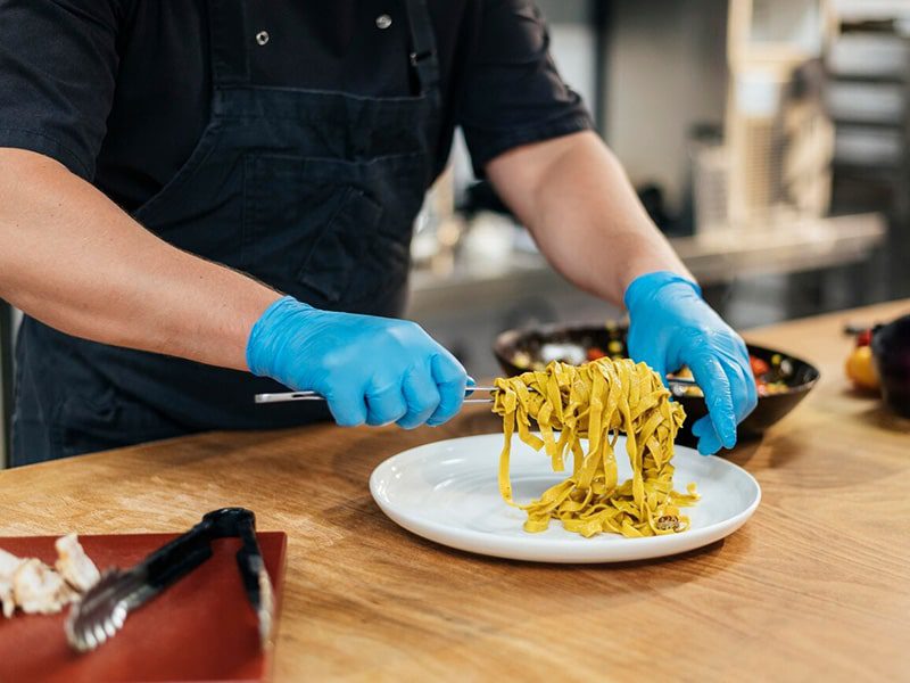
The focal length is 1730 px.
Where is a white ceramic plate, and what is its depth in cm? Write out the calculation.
Pixel: (496, 529)
Opposite edges: (370, 488), (752, 512)
Size in pixels = √((752 − 370)² + (512 − 488)²) = 383 px
Physical size ≈ 27.1 cm
Depth = focal length × physical size ÷ size in pixels = 1730 × 27.1 ÷ 383 = 122.4 cm
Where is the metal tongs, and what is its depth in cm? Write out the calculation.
Pixel: (468, 391)
Opposite edges: (256, 397), (696, 384)
Size in pixels = √((696 − 256)² + (397 − 384)²) = 440 px
Physical size ≈ 30.1 cm
Depth = focal length × physical size ÷ size in pixels = 1730 × 30.1 ÷ 440 = 118.3 cm
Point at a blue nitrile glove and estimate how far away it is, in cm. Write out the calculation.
Pixel: (358, 364)
Opposite edges: (251, 332), (463, 396)
Size in pixels = √((463 − 251)² + (396 − 332)²) = 221 px
Physical size ≈ 15.2 cm
Depth = focal length × physical size ÷ size in pixels = 1730 × 15.2 ÷ 221 = 119.0 cm
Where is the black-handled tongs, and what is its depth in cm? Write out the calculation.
Pixel: (166, 572)
Opposite edges: (66, 619), (257, 546)
Size in pixels = √((257 − 66)² + (619 − 546)²) = 204 px
Physical size ≈ 12.2 cm
Depth = focal length × physical size ÷ size in pixels = 1730 × 12.2 ÷ 204 = 103.5 cm
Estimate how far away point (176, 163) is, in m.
1.42
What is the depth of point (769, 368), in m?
1.49
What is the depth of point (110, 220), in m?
1.22
